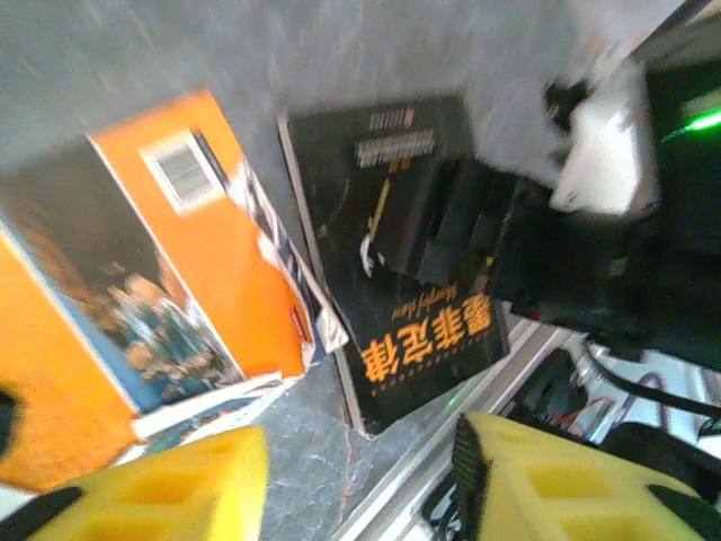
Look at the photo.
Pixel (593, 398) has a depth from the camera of 0.44 m.
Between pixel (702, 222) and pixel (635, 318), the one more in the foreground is pixel (702, 222).
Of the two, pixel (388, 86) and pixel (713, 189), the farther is pixel (388, 86).
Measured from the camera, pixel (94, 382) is 0.21 m away.
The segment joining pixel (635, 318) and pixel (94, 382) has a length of 0.25 m.
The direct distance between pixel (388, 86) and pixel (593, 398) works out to 0.36 m.
